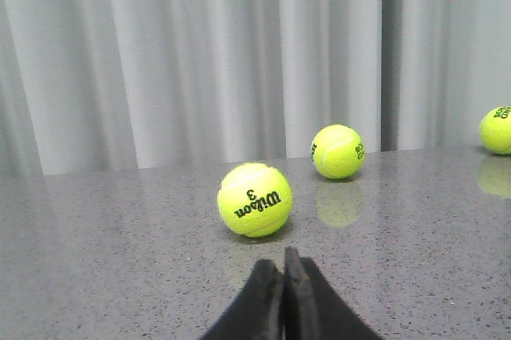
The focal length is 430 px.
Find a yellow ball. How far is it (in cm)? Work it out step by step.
Location: (255, 197)
Edges: (243, 233), (266, 166)
Size in the image = sqrt((266 - 243)**2 + (233 - 166)**2) = 71 px
Actual size ~ 6.4 cm
Distance = focal length * actual size / size in the image = 430 * 6.4 / 71 = 38.8 cm
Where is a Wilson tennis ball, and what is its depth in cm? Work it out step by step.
Location: (337, 148)
Edges: (311, 151), (364, 151)
Size in the image = 364 - 311 = 53 px
Actual size ~ 6.5 cm
Distance = focal length * actual size / size in the image = 430 * 6.5 / 53 = 52.7 cm
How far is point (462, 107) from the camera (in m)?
0.680
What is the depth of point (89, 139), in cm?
67.6
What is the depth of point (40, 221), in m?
0.479
